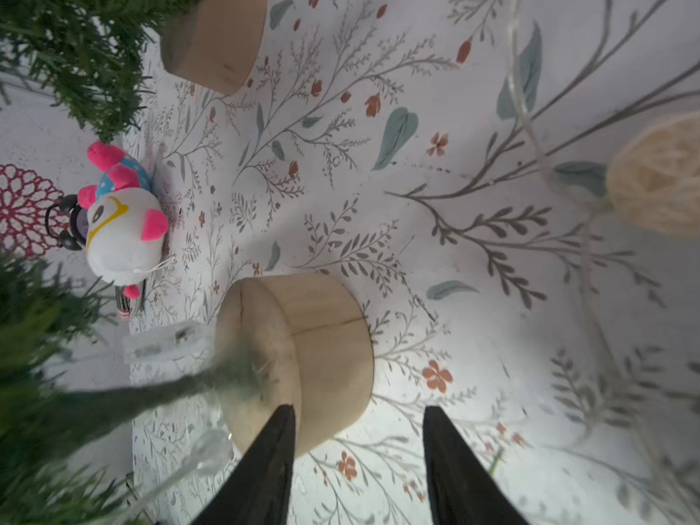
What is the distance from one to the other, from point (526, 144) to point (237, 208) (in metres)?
0.242

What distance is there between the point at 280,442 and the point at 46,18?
31.5 centimetres

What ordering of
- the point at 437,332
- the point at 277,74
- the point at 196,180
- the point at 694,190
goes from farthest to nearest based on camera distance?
the point at 196,180 → the point at 277,74 → the point at 437,332 → the point at 694,190

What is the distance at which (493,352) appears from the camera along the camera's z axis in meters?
0.123

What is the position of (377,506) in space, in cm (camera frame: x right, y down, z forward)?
(1.6, 12.9, 16.8)

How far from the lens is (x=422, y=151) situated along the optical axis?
0.472ft

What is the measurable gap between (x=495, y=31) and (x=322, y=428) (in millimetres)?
185

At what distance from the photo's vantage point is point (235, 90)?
10.95 inches

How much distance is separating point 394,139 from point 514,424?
13.5cm

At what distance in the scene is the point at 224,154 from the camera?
0.297 metres

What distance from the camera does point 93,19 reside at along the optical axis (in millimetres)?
232

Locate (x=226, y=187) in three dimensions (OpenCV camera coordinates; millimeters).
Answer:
(-122, -69, 294)

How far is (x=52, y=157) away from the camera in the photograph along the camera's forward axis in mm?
603

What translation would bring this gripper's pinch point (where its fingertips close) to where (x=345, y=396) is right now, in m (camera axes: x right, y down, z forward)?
(-0.006, 0.016, 0.058)

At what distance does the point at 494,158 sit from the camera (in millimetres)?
121

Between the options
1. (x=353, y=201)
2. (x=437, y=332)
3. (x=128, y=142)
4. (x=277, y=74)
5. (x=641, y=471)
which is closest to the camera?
(x=641, y=471)

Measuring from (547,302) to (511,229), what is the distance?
0.029 metres

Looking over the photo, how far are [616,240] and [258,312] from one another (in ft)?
0.501

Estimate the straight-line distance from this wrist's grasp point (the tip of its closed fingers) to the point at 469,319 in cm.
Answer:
6.5

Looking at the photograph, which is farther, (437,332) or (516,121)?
(437,332)

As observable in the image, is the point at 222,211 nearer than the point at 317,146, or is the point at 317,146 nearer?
the point at 317,146

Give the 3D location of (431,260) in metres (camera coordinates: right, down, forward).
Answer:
(0.040, -0.001, 0.142)

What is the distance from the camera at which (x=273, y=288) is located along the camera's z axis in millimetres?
154

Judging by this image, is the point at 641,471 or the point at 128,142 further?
the point at 128,142

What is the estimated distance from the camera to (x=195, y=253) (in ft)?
1.151

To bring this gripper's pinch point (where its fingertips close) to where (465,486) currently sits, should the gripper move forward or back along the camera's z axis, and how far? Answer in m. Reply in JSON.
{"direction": "back", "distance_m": 0.032}

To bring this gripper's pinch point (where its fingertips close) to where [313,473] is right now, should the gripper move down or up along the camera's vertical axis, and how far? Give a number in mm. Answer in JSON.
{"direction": "down", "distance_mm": 87}
